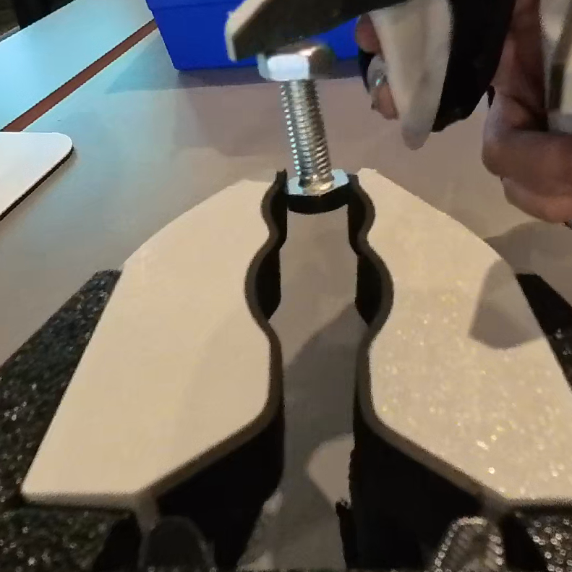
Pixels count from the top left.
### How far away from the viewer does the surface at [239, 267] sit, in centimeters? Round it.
10 centimeters

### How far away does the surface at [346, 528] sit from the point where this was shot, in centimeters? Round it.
17 centimeters

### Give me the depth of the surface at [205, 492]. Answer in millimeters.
71 millimeters

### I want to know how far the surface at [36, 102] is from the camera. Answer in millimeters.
459 millimeters

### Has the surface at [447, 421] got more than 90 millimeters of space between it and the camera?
no

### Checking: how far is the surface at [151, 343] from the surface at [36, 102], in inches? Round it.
17 inches

